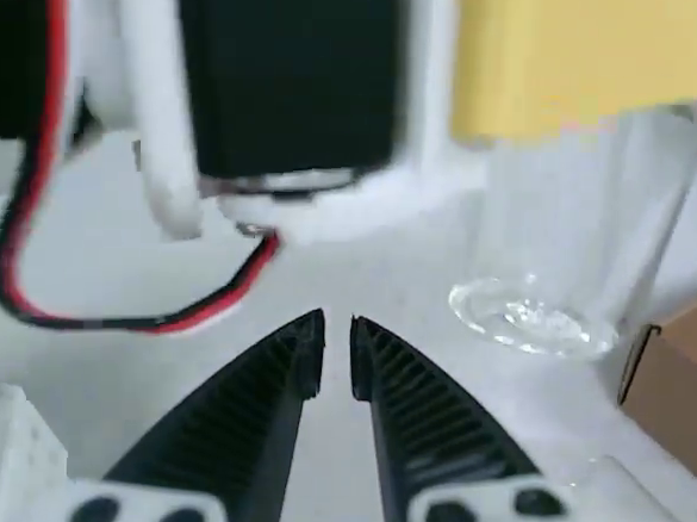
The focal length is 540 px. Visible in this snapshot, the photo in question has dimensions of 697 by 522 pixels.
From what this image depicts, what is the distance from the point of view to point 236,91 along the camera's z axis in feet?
0.200

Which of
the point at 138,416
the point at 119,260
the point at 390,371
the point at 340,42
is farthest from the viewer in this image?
the point at 119,260

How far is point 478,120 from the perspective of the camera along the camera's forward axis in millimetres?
70

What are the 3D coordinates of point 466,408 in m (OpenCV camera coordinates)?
(0.022, 0.027, 0.099)

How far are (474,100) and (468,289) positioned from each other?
270 millimetres

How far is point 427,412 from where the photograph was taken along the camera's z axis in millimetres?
98

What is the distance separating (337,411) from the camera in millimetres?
263

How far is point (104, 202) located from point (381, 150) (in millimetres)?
418

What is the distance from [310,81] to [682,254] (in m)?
0.356

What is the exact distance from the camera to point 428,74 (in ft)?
0.221

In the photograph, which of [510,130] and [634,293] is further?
[634,293]

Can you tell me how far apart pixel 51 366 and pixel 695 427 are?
0.308 meters

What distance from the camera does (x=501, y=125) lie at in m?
0.070

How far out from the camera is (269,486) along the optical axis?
0.311 feet

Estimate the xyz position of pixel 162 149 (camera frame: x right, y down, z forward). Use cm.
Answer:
(-2.2, -1.3, 6.4)

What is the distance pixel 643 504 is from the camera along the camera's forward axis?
21.4 cm

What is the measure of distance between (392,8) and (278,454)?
0.078 meters

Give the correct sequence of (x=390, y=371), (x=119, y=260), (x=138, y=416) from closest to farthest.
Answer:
1. (x=390, y=371)
2. (x=138, y=416)
3. (x=119, y=260)

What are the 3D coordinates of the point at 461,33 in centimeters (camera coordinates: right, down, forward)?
(1.4, -2.8, 6.6)

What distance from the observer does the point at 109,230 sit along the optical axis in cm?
40.2

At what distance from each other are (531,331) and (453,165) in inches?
9.67

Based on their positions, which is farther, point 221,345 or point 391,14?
point 221,345
